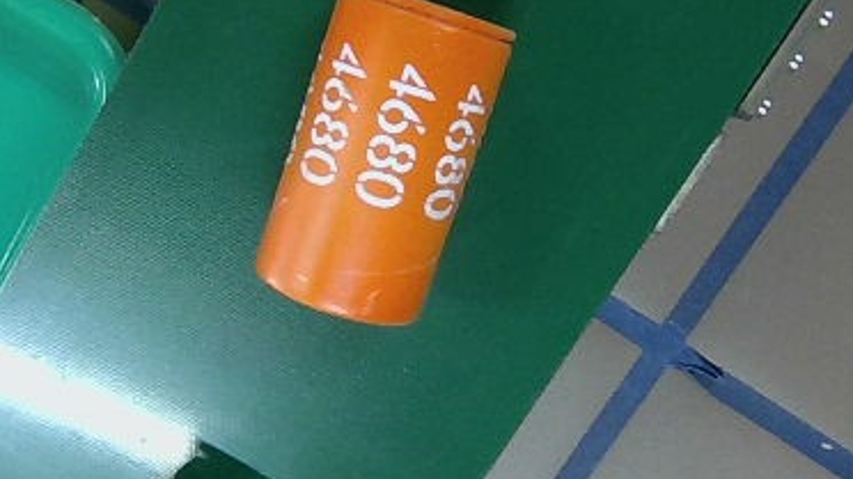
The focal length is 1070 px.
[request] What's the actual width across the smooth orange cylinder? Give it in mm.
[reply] 45 mm.
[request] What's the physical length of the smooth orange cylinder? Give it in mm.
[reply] 81 mm.
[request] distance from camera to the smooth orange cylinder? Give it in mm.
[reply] 256 mm.
